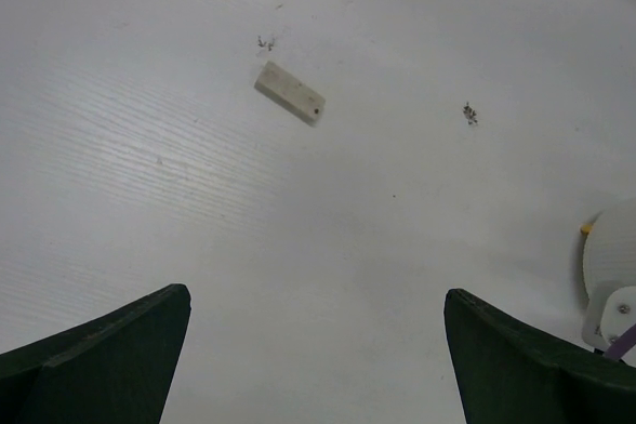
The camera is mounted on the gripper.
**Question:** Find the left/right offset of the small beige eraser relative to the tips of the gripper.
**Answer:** 3.2 centimeters left

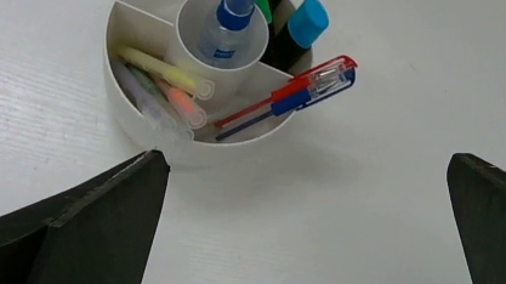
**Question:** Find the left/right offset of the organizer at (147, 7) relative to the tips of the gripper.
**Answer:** 11.7 centimeters left

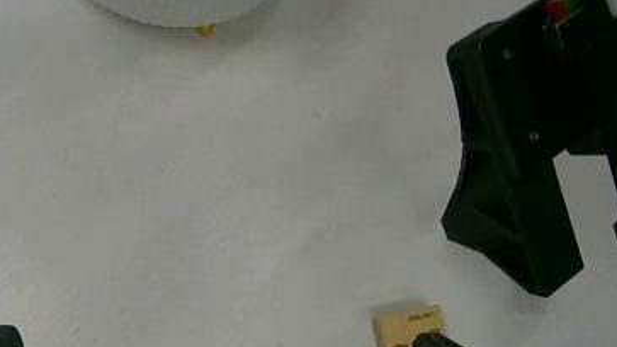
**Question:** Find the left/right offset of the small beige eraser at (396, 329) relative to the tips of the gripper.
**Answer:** 8.3 centimeters right

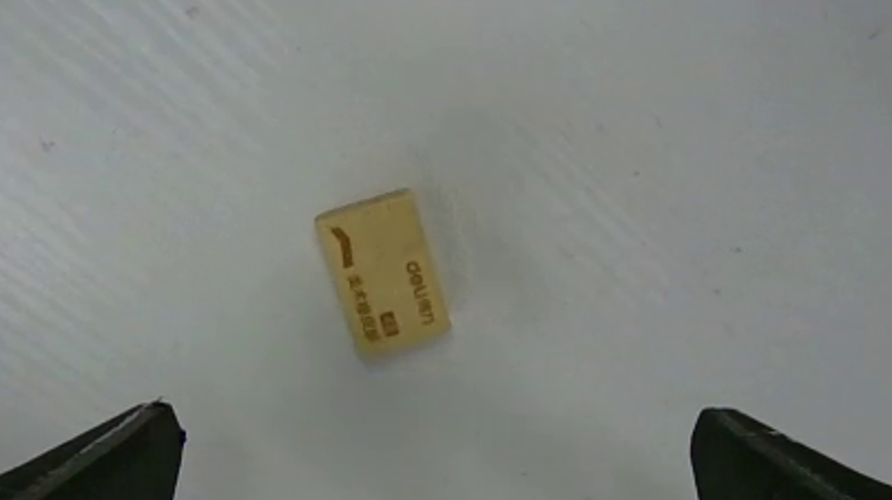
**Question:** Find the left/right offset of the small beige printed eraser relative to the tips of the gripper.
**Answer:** 1.3 centimeters left

